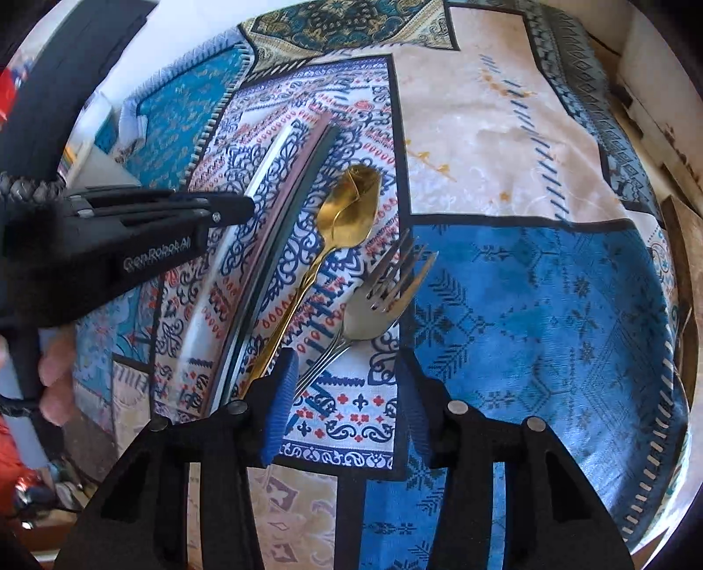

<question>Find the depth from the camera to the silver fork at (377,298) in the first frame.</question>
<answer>The picture puts the silver fork at (377,298) in the first frame at a depth of 134 millimeters.</answer>
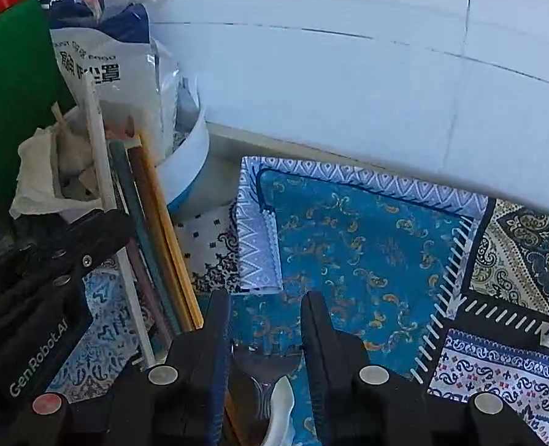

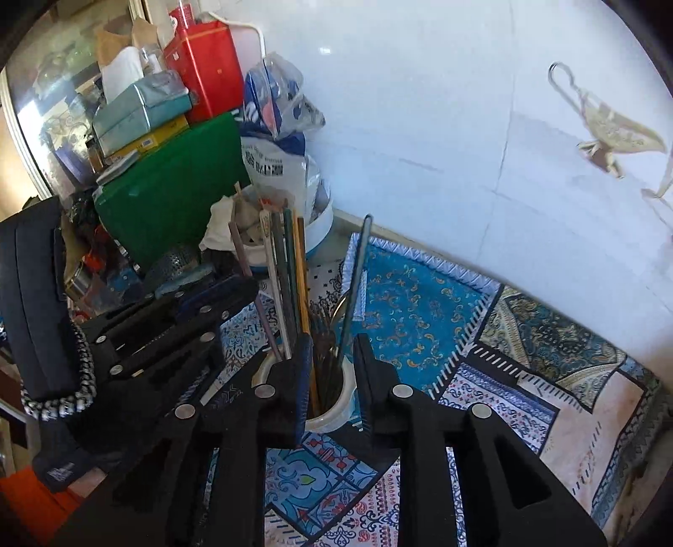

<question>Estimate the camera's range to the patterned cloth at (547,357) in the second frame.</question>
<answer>The distance from the camera to the patterned cloth at (547,357) in the second frame comes out to 240 millimeters.</answer>
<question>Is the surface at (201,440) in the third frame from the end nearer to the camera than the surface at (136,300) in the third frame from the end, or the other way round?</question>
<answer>Comparing how far the surface at (136,300) in the third frame from the end and the surface at (201,440) in the third frame from the end are from the camera, the nearer is the surface at (201,440) in the third frame from the end.</answer>
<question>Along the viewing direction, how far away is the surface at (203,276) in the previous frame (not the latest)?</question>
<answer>The camera sees the surface at (203,276) in the previous frame (not the latest) at a depth of 338 millimeters.</answer>
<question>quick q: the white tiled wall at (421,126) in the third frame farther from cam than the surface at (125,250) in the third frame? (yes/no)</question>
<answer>no</answer>
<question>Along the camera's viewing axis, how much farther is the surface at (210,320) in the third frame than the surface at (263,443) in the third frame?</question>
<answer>From the viewpoint, the surface at (210,320) in the third frame is farther than the surface at (263,443) in the third frame by approximately 63 millimeters.</answer>
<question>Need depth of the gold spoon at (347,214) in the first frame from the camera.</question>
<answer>The gold spoon at (347,214) in the first frame sits 137 millimeters from the camera.</answer>
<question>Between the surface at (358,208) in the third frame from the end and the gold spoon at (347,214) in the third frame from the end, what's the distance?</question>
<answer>The surface at (358,208) in the third frame from the end and the gold spoon at (347,214) in the third frame from the end sit about 7 millimeters from each other.</answer>
